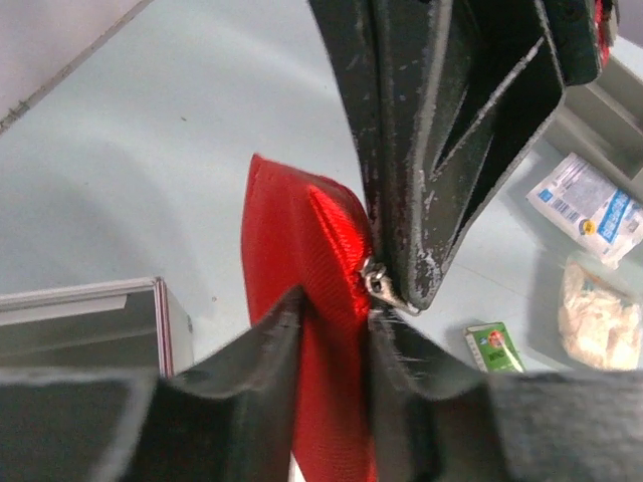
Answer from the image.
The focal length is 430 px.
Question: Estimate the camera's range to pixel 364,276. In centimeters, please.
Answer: Around 11.4 cm.

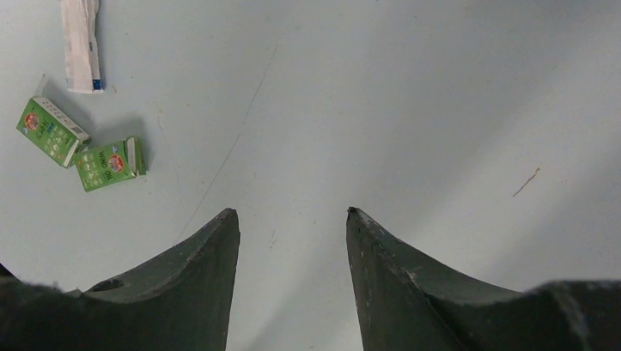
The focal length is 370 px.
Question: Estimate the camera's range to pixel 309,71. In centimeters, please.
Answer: Around 28.0 cm.

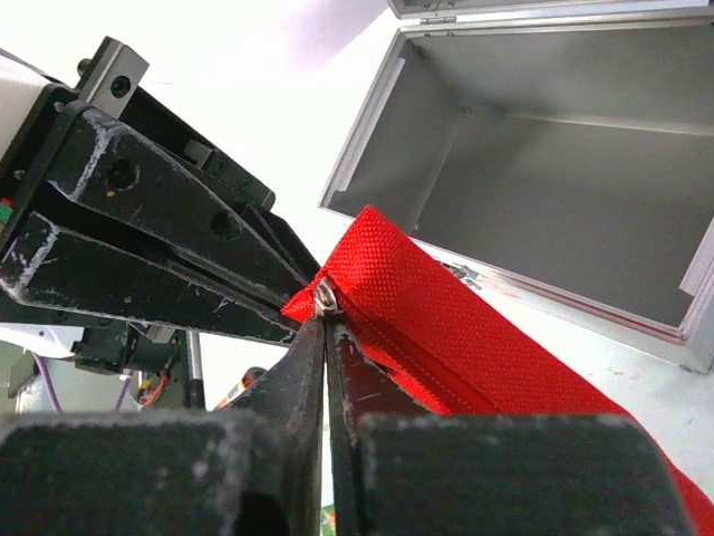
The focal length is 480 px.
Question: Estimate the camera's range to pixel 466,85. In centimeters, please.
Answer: Around 41.2 cm.

